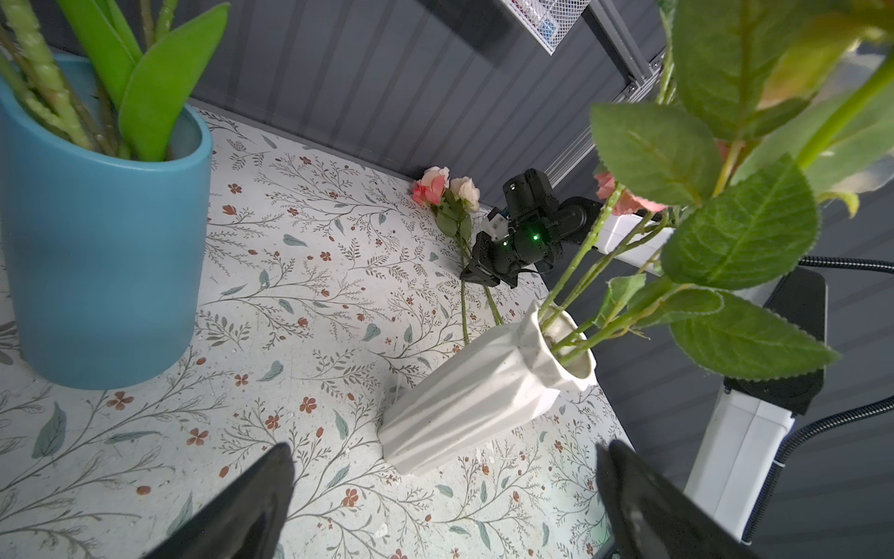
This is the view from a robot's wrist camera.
Benchmarked against the white vase at (501, 381), is the long leaf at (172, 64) farther or closer from the viewer's standpoint?
A: farther
B: closer
-> B: closer
When the white vase at (501, 381) is moved to the long leaf, does it go right or left in the photo?
A: left
B: right
-> A: left
To get the blue vase at (104, 220) over to the white vase at (501, 381), would it have to go right or left in the image?
A: left
B: right
-> B: right
